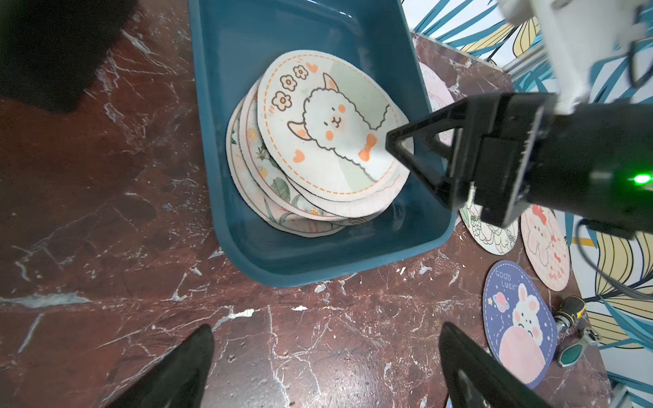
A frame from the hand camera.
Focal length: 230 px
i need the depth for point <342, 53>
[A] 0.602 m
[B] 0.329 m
[B]

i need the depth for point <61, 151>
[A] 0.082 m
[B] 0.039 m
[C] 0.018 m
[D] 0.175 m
[D]

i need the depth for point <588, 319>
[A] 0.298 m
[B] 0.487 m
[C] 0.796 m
[B]

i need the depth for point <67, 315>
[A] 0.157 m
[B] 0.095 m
[A]

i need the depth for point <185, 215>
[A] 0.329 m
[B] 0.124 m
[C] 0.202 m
[C]

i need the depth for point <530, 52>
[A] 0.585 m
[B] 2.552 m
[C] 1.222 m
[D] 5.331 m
[A]

